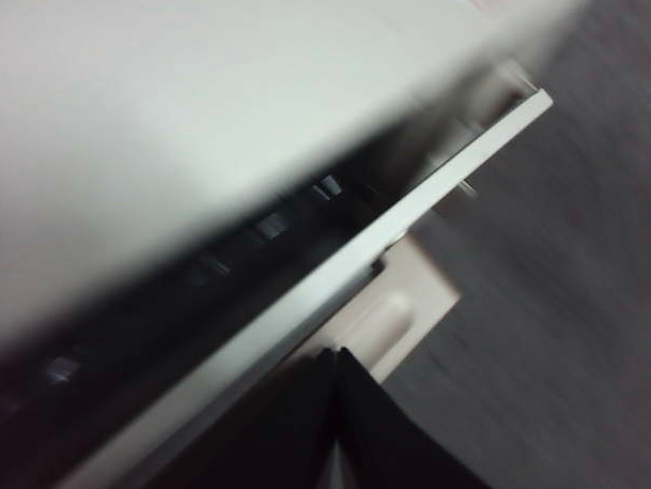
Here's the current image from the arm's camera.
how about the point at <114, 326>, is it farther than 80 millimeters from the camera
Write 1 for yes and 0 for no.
1

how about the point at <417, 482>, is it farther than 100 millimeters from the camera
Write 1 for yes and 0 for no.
0

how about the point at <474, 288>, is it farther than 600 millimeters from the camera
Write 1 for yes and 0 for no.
0

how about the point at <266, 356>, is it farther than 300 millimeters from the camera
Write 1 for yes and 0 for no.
0

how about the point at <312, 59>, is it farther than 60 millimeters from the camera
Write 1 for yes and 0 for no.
1

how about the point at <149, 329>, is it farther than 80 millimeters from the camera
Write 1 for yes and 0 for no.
1

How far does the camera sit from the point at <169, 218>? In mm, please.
115 millimeters

